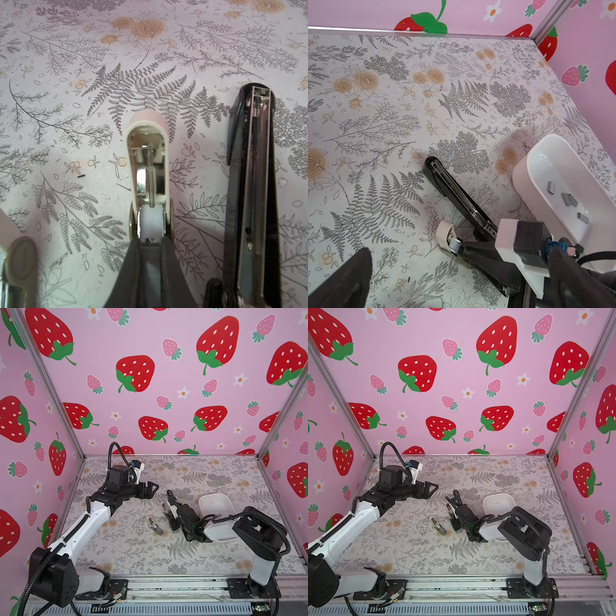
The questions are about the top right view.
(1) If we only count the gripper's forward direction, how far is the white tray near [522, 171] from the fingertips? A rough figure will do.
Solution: approx. 25 centimetres
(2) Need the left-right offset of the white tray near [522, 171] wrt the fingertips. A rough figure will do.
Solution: right: 12 centimetres
